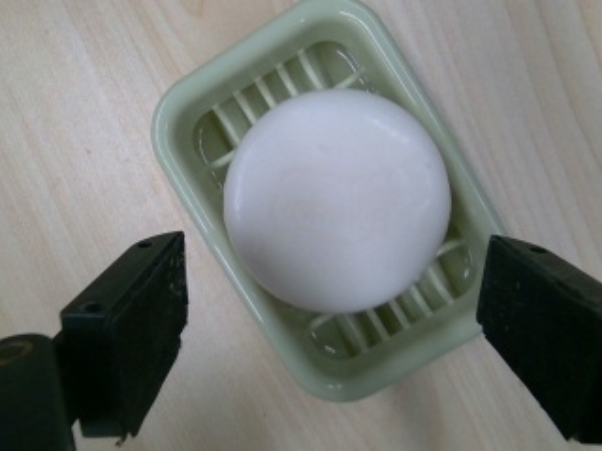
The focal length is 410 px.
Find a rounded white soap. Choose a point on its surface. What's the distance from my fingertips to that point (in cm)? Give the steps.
Where the fingertips would meet: pixel (325, 249), depth ≈ 11.2 cm
Rounded white soap: pixel (339, 200), depth ≈ 11.0 cm
Ahead = object depth − fingertip depth = 11.0 − 11.2 = -0.2 cm
Right of the fingertips ≈ 0.4 cm
Down from the fingertips ≈ -1.3 cm
Total distance = √(ahead² + right² + down²) = √((-0.2)² + 0.4² + (-1.3)²) = 1.4 cm
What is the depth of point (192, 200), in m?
0.13
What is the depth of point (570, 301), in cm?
6.9
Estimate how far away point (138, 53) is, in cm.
16.3
